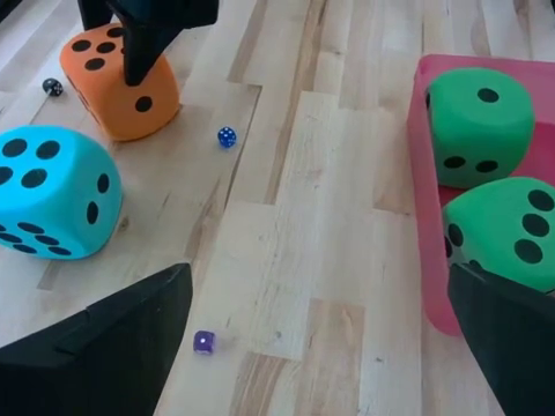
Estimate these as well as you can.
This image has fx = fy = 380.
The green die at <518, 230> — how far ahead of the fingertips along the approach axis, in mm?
Something like 122 millimetres.

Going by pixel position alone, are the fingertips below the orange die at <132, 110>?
Yes.

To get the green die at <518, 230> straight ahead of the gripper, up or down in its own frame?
In the gripper's own frame, the vertical direction toward the green die at <518, 230> is down.

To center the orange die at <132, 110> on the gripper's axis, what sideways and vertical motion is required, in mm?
To center the orange die at <132, 110> on the tool axis, the gripper moves 156 millimetres left and 26 millimetres up.

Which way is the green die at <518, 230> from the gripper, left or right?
Right, I think.

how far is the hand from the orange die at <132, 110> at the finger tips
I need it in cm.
The fingertips are 30.3 centimetres from the orange die at <132, 110>.

